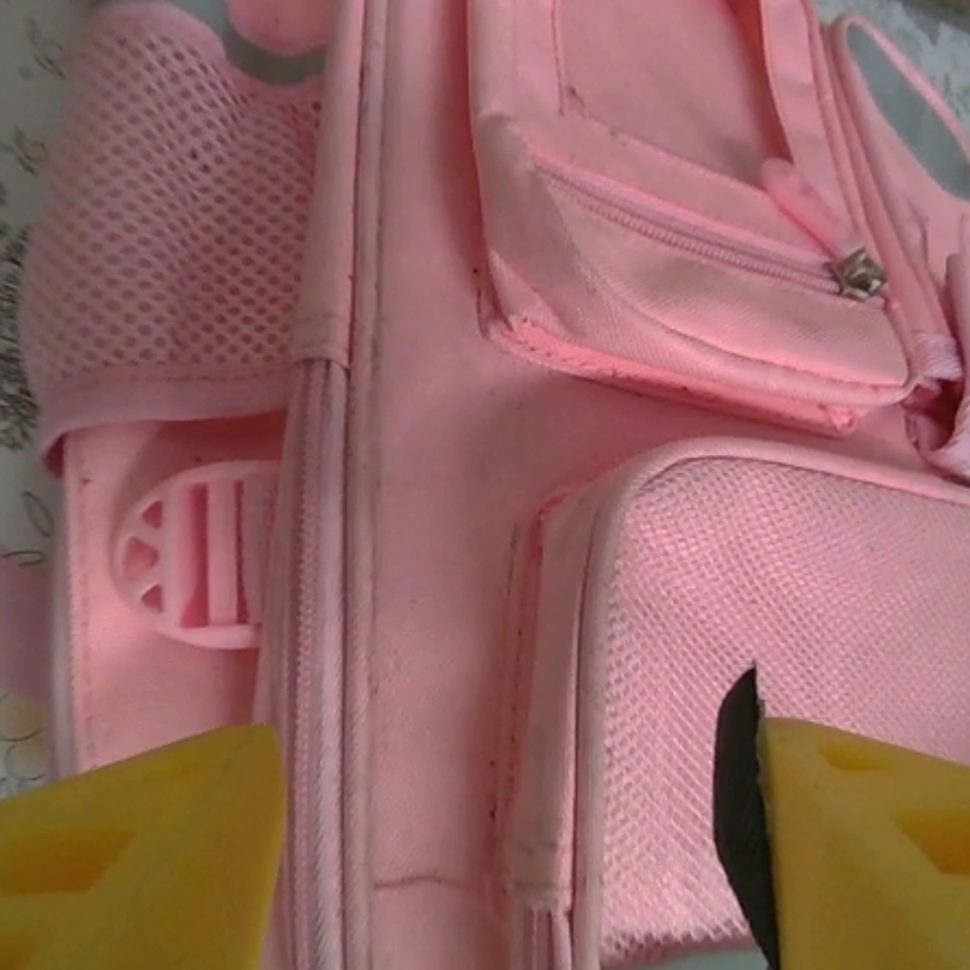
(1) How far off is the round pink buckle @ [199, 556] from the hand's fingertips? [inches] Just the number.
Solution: 3.2
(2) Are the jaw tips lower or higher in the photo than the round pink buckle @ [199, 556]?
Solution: lower
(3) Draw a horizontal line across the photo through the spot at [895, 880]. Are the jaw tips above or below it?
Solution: above
